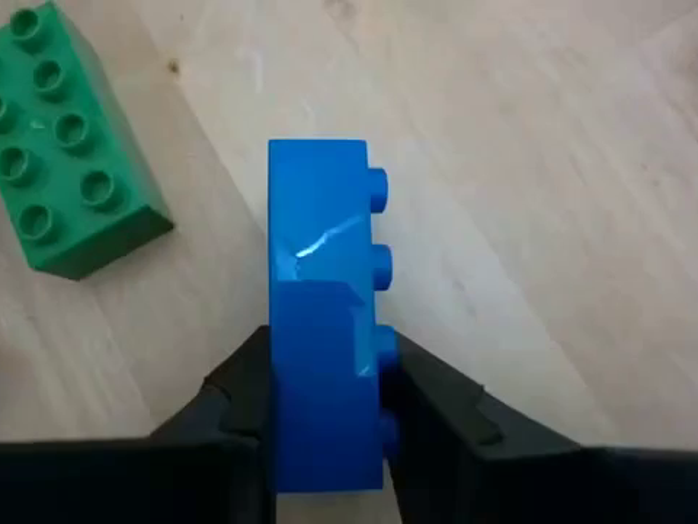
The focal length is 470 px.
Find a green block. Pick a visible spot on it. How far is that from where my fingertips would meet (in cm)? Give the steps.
Where the fingertips would meet: at (335, 344), depth ≈ 10.9 cm
Green block: at (77, 187), depth ≈ 10.5 cm
Ahead = object depth - fingertip depth = 10.5 - 10.9 = -0.4 cm
Right of the fingertips ≈ -5.8 cm
Down from the fingertips ≈ -3.6 cm
Straight-line distance = √(ahead² + right² + down²) = √((-0.4)² + (-5.8)² + (-3.6)²) = 6.8 cm
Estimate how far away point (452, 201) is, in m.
0.113
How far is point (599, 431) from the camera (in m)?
0.101
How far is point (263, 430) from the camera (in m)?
0.061
